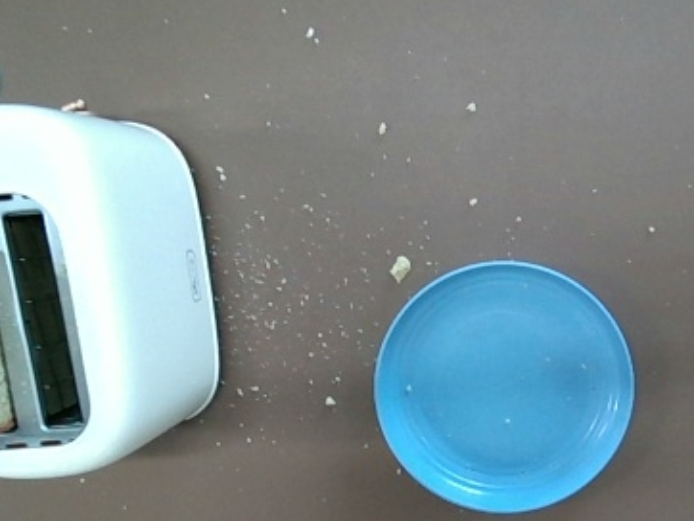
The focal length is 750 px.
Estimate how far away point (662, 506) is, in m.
0.606
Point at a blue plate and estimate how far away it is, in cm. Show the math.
Location: (507, 384)
Edge pixels: (414, 296), (595, 478)
Span in pixels = sqrt((595 - 414)^2 + (478 - 296)^2) = 257 px
True span ≈ 19.9 cm
Depth = focal length * true span / span in pixels = 750 * 19.9 / 257 = 58.1 cm
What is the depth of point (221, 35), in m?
0.550
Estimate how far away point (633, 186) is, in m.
0.558
